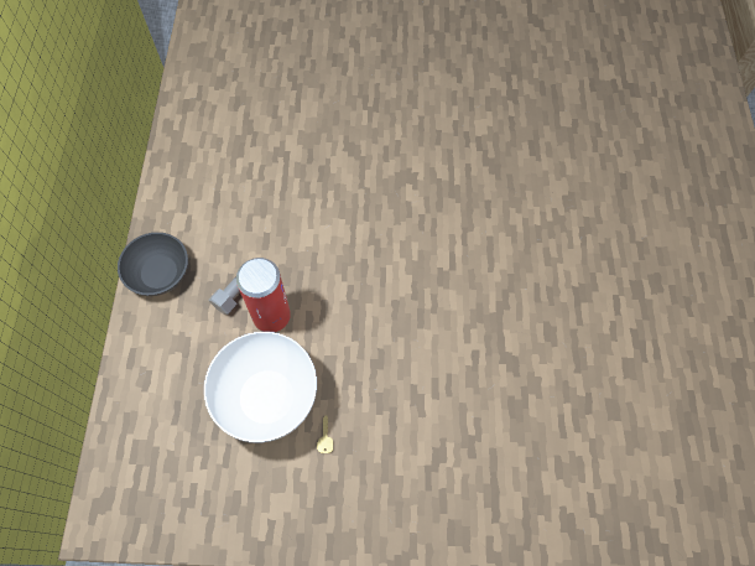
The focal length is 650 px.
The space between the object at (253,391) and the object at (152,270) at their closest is 12.9 centimetres.
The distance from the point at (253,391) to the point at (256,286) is 16.1 centimetres.
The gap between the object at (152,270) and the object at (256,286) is 10.2 centimetres.
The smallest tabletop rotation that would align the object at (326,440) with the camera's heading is 3 degrees.
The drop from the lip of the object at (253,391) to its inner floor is 5.9 centimetres.
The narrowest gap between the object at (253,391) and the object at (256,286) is 1.9 centimetres.
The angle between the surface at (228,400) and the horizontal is 48 degrees.
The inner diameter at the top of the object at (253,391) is 13.5 centimetres.
